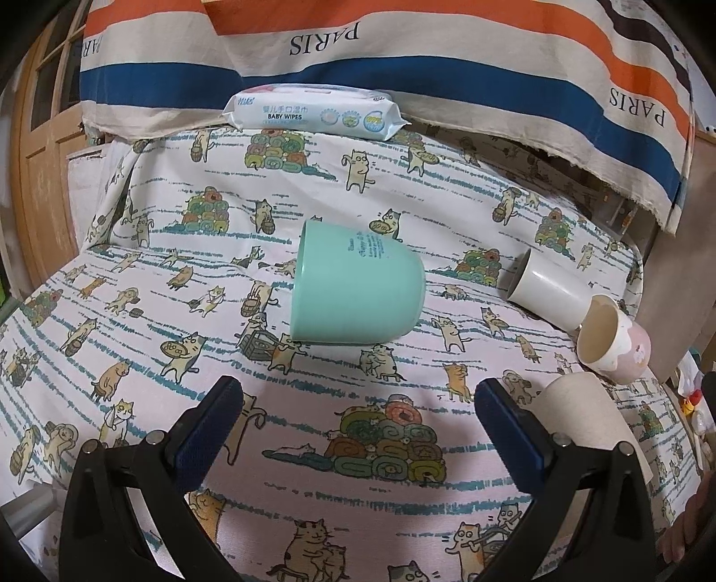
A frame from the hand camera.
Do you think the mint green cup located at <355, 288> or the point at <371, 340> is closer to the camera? The mint green cup located at <355, 288>.
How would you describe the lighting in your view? Bright and fairly even
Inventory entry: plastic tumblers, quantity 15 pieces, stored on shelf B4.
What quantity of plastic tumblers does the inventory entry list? The entry lists 15 pieces.
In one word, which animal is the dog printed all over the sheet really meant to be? Cat
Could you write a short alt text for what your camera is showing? A gripper reaches toward cups and a pack of baby wipes on fabric printed with cartoon cats.
